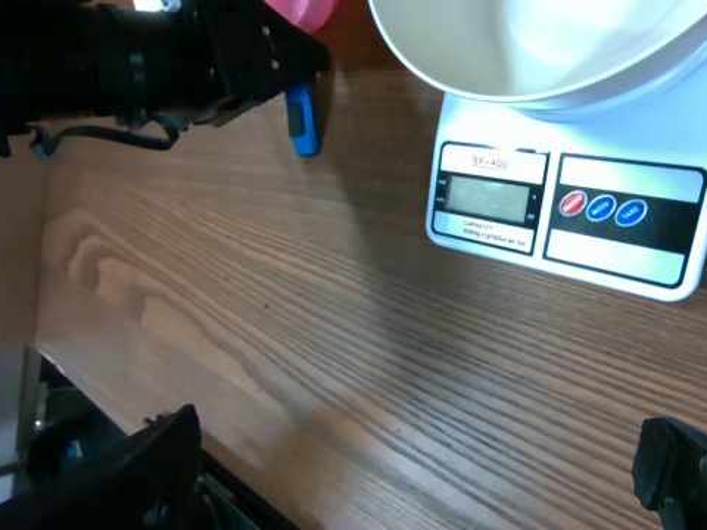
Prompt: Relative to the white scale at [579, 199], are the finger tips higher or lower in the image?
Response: Lower.

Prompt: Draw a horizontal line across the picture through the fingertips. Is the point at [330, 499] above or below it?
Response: Below.

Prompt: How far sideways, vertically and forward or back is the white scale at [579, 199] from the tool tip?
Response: Right 0.076 metres; up 0.001 metres; forward 0.160 metres.

